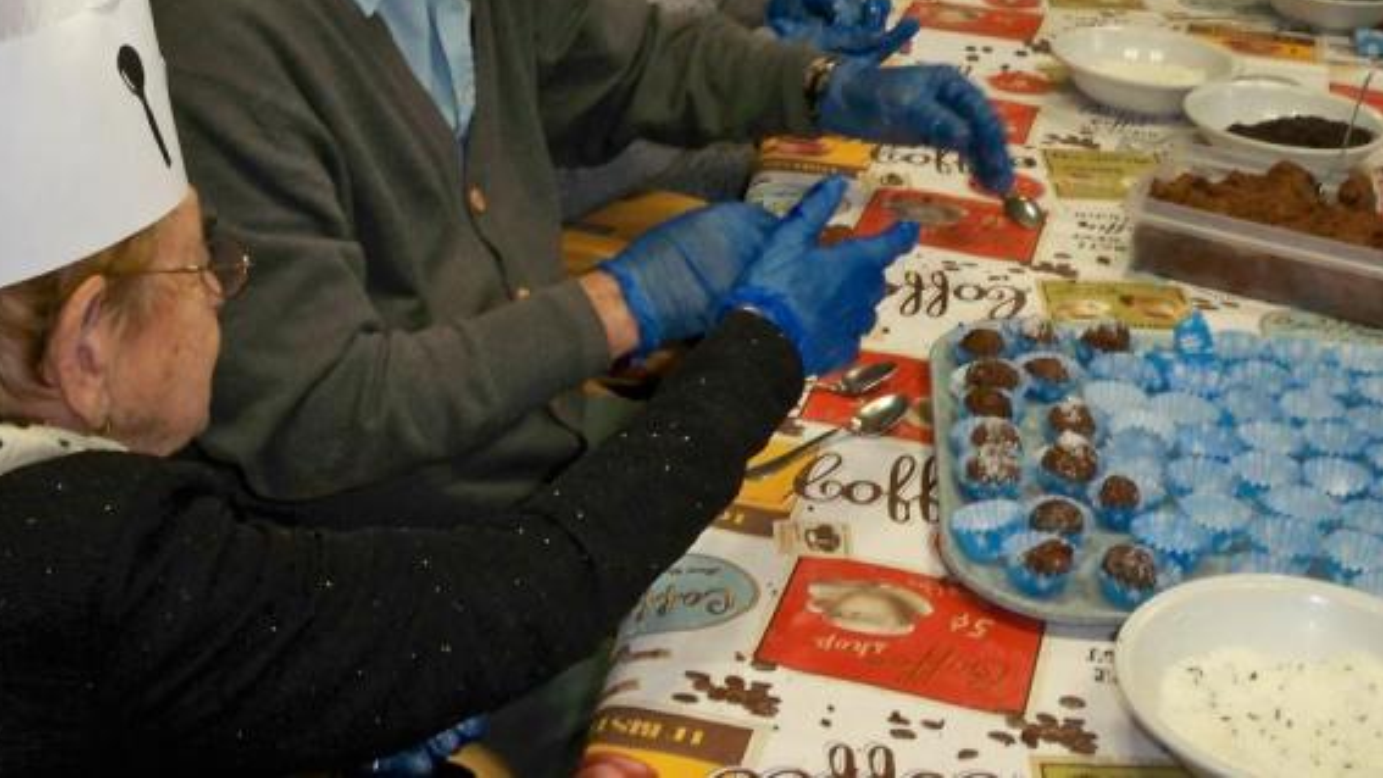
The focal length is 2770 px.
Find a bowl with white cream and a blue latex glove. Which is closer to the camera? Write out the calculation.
Bowl with white cream: at (1140, 67), depth ≈ 233.3 cm
Blue latex glove: at (820, 279), depth ≈ 172.9 cm
Comparison: 172.9 < 233.3
Answer: blue latex glove
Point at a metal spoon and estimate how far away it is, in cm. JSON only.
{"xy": [859, 425], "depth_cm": 172.6}
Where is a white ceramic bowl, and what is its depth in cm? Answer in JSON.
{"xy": [1281, 103], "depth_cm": 216.4}
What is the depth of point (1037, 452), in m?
1.66
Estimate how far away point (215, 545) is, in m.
1.41
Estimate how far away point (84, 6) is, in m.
1.42
